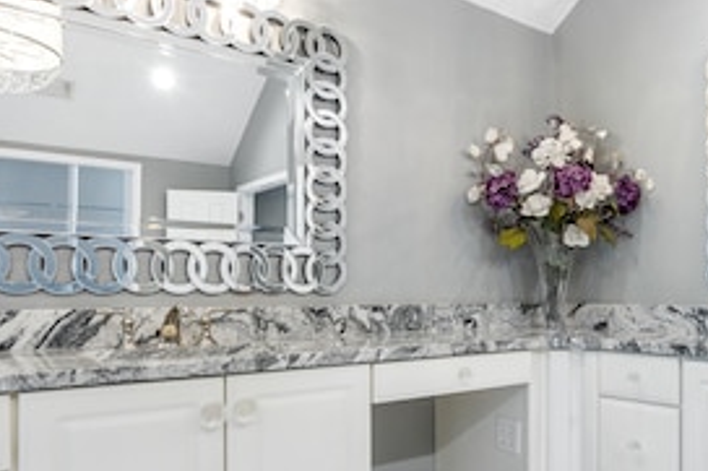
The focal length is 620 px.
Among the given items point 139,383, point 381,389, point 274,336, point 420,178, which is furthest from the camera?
point 420,178

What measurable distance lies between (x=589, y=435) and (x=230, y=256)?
1257 mm

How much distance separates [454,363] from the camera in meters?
1.77

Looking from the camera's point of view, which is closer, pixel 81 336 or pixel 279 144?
pixel 81 336

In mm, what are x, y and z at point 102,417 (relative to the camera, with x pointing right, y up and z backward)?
(-471, -371, -1348)

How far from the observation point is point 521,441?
75.4 inches

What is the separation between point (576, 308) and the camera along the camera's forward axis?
2426mm

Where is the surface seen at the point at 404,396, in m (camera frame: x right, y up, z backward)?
(0.16, -0.45, -1.69)

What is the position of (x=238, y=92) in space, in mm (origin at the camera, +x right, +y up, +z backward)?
(-312, 419, -2038)

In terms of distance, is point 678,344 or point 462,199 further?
point 462,199

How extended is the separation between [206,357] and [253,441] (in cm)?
22

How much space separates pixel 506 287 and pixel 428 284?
394 mm

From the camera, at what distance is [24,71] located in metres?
1.78

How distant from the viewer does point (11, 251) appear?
1742 millimetres

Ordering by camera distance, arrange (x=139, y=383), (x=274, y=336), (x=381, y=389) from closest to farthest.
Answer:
(x=139, y=383) < (x=381, y=389) < (x=274, y=336)

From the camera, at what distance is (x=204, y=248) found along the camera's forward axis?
1948mm

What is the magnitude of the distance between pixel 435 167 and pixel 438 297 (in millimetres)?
497

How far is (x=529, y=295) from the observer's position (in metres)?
2.55

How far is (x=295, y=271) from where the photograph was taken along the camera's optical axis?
2.07 m

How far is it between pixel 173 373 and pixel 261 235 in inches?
27.4

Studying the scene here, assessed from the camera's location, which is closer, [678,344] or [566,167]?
[678,344]

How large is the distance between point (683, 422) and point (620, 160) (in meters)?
1.13

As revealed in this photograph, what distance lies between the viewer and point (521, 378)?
6.20 feet
